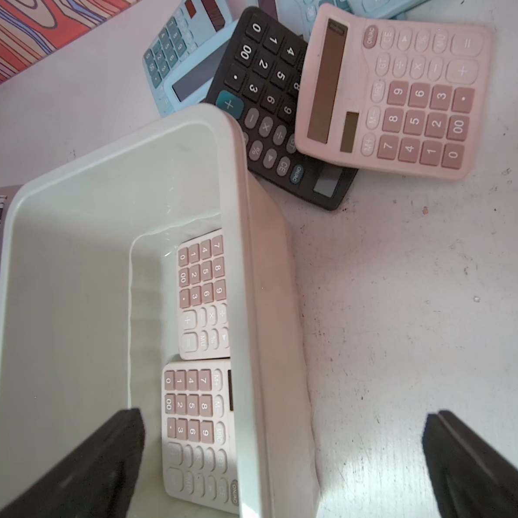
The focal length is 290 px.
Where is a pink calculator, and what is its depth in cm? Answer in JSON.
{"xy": [395, 77], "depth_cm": 24.8}
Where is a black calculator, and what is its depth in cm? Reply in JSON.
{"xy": [255, 86], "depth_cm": 25.9}
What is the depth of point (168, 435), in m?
0.294
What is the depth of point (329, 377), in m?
0.263
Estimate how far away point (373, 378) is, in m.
0.249
